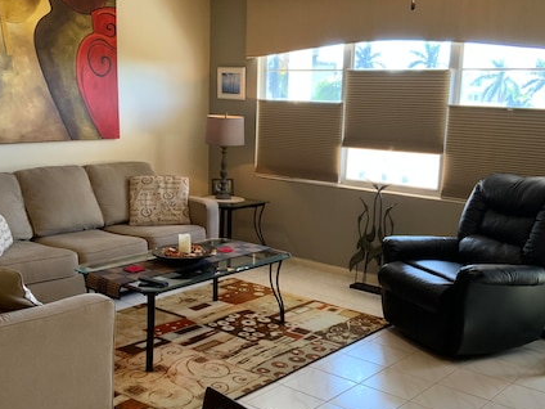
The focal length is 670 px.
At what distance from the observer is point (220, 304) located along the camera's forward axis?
4.84 metres

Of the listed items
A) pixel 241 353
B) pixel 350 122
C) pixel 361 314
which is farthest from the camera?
pixel 350 122

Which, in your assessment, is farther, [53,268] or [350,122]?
[350,122]

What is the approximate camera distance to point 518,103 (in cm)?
477

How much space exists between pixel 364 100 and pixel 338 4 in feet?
2.62

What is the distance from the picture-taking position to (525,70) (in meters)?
4.72

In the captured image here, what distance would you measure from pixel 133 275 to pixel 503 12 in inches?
120

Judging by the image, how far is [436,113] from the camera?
511 cm

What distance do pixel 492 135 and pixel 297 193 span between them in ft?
6.01

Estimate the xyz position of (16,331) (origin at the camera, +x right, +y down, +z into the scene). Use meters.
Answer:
(-0.97, 0.48, 2.52)

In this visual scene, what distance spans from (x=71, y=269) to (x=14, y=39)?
5.80 feet

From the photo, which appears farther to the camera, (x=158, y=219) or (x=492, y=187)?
(x=158, y=219)

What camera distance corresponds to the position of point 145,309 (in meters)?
4.69

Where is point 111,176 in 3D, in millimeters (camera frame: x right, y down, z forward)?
(-1309, -224, 5426)

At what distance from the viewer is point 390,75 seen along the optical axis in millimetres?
5329

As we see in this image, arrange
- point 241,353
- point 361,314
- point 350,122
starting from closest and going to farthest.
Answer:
point 241,353 → point 361,314 → point 350,122

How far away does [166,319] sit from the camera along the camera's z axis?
14.7ft

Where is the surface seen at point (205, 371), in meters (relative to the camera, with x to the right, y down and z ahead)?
(-0.37, 0.92, 3.67)

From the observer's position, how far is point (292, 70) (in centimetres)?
603

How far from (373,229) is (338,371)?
193cm

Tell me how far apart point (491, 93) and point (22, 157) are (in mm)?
3523

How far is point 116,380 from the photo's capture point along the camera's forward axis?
3.51 meters

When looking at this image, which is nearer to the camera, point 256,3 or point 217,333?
point 217,333
